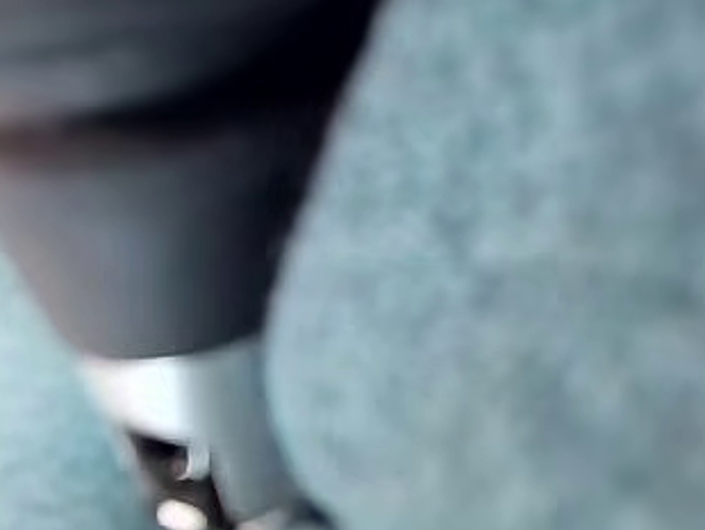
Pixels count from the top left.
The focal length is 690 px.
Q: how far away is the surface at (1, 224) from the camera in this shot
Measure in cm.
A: 8.4
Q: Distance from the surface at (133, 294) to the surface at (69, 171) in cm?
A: 1.8
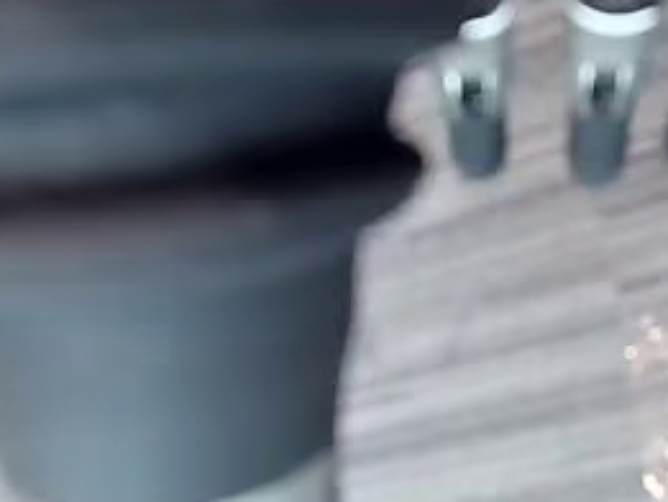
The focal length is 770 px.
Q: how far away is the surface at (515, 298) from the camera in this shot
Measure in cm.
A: 62.2
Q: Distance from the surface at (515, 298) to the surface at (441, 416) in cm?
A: 11.9
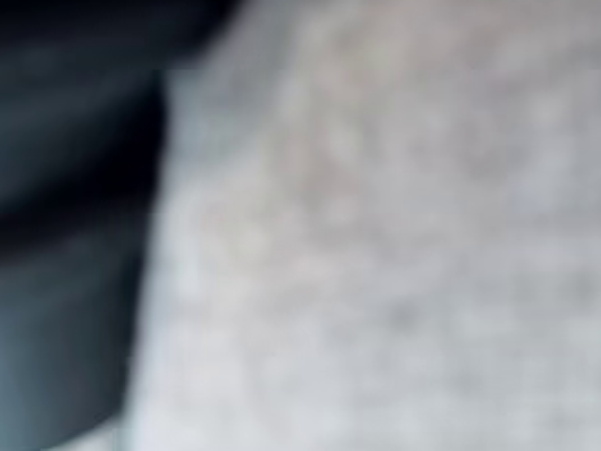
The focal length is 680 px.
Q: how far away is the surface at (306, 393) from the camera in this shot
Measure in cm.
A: 5.8
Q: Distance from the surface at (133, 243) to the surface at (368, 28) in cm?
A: 2.6
